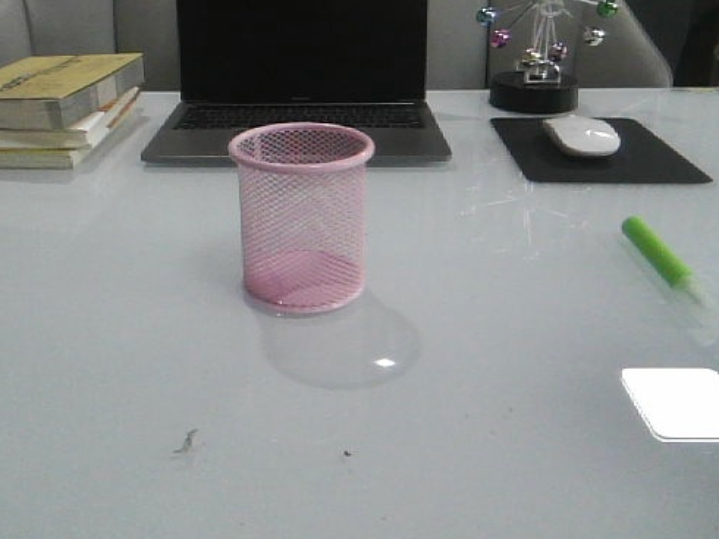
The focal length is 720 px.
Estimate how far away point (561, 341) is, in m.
0.427
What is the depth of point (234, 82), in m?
0.879
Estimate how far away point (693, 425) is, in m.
0.356
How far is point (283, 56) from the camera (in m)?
0.876
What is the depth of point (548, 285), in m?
0.488
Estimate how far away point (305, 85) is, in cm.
88.4
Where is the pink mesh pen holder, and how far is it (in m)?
(303, 181), 0.413 m
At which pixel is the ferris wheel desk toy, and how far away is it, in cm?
(533, 82), 87.5 cm
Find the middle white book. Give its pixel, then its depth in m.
(78, 135), 0.697 m
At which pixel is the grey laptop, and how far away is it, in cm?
(310, 21), 86.4 cm
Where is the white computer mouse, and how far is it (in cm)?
(572, 134), 70.6 cm
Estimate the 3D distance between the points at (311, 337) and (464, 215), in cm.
21.9
